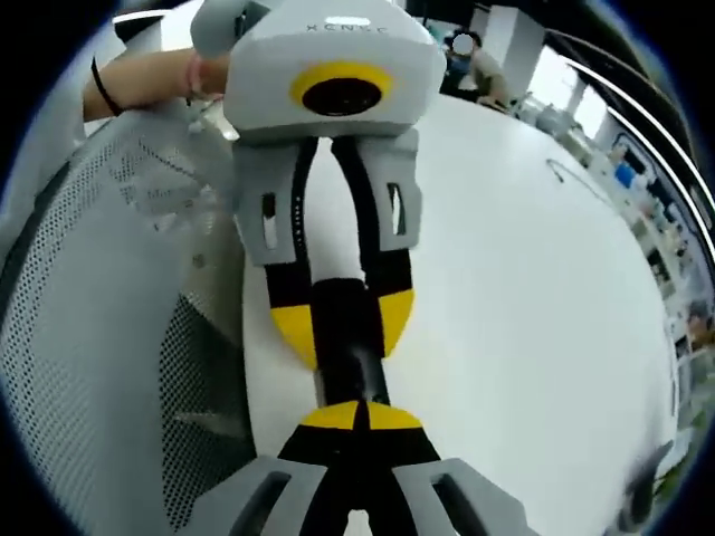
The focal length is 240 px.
For the point at (448, 131) and the point at (260, 132), which is farther from the camera?
Answer: the point at (448, 131)
What's the distance from my viewpoint to the point at (167, 386)?
Answer: ~116 millimetres
Is the point at (263, 359) or is the point at (512, 270) the farther one from the camera?
Answer: the point at (512, 270)
